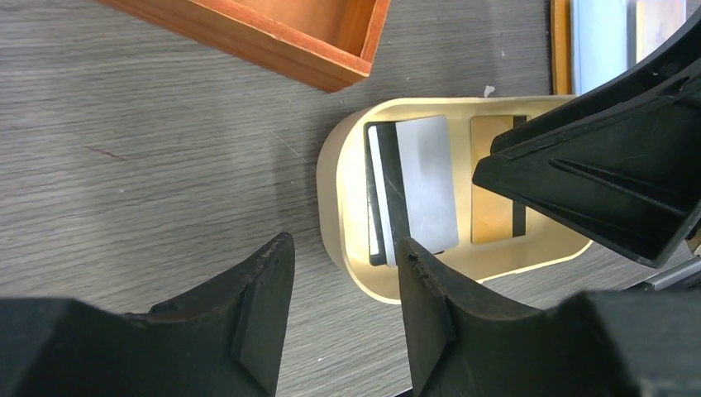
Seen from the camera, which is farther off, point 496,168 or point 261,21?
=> point 496,168
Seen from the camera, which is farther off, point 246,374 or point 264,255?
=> point 264,255
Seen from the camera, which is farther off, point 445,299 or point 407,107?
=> point 407,107
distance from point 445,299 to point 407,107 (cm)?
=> 12.7 centimeters
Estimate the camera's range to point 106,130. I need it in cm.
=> 16.0 centimeters
